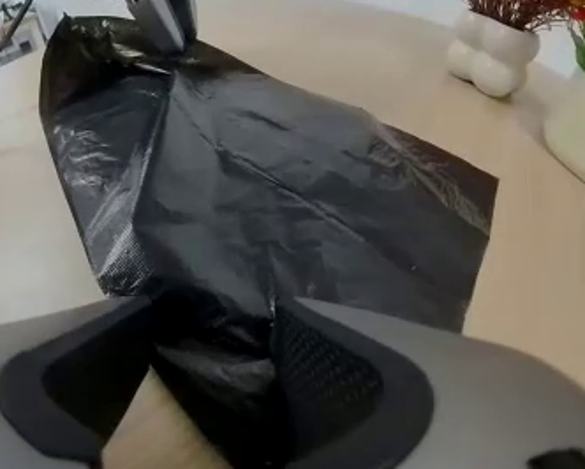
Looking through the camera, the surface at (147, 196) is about 12.3 centimetres away.
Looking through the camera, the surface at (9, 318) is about 9.3 centimetres away.
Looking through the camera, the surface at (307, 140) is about 15.7 centimetres away.
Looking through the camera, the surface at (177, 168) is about 13.3 centimetres away.
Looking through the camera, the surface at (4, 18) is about 61.2 centimetres away.
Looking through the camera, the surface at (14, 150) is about 15.2 centimetres away.
